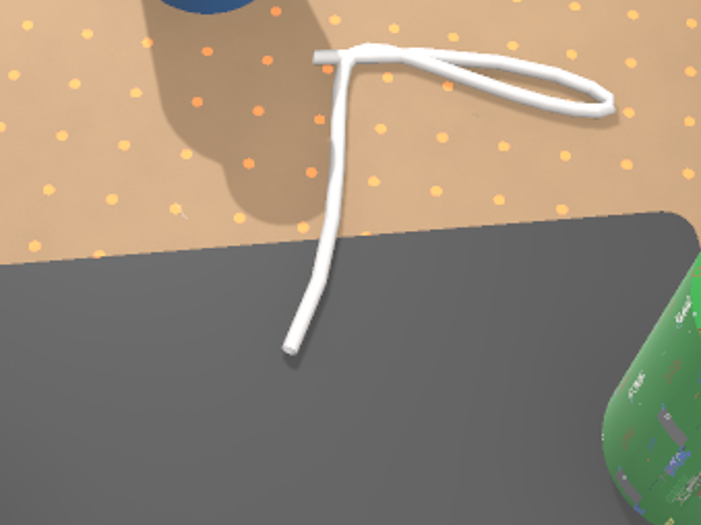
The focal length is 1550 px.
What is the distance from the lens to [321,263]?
534 mm

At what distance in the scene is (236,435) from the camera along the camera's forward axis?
509mm

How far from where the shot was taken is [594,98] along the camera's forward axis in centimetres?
57.8

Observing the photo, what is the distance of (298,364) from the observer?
0.522 metres

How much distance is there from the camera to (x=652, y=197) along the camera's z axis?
564 millimetres

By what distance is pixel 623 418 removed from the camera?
1.595ft

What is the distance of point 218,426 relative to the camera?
20.07 inches

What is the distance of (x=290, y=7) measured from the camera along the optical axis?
1.933ft

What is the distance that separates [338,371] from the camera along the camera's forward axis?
522mm
